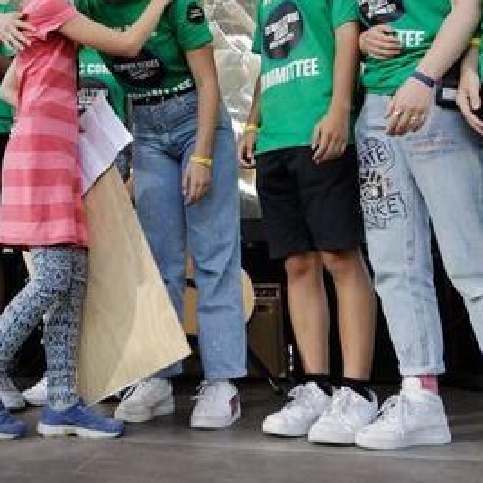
depth at the boy in green shirt at <309, 150>: 2.6 meters
width of the blue sneaker at <78, 424> in scene: 0.1 meters
dist the girl in green shirt at <433, 150> to the white sneaker at <406, 420>: 0.7 meters
